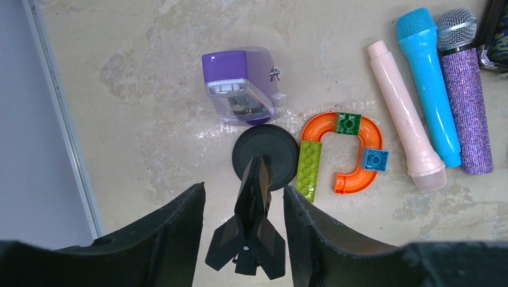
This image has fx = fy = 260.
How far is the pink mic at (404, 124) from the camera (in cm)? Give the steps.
Actual span ≈ 23.1 cm
Endpoints: (368, 46), (435, 189)
Span in pixels = √((435 - 368)² + (189 - 46)²) = 158 px
Distance from the camera = focal length × actual span / span in pixels = 260 × 23.1 / 158 = 38.0 cm
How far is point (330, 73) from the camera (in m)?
0.402
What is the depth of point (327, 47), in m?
0.397
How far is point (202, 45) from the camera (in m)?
0.409
